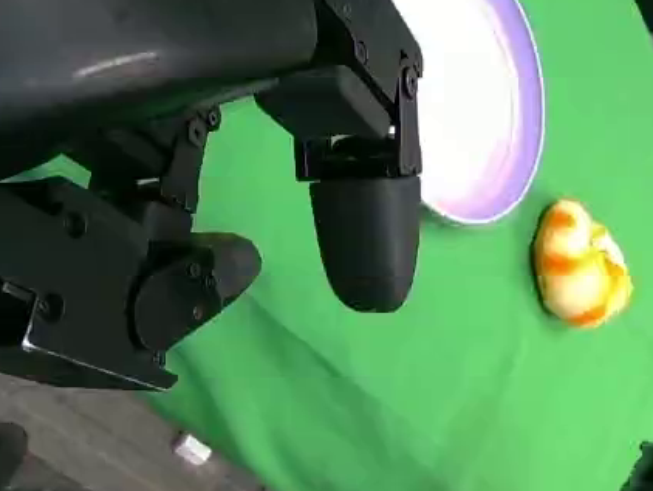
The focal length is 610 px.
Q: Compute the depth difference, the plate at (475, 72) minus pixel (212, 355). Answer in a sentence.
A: The camera's distance to the plate at (475, 72) is greater than its distance to pixel (212, 355) by 0.118 m.
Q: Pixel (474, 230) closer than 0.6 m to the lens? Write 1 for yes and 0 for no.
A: 1
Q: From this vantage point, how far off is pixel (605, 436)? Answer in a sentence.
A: Measured from the camera, pixel (605, 436) is 0.559 m away.
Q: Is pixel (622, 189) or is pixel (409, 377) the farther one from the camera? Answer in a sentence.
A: For pixel (622, 189) versus pixel (409, 377), the deeper object is pixel (622, 189).
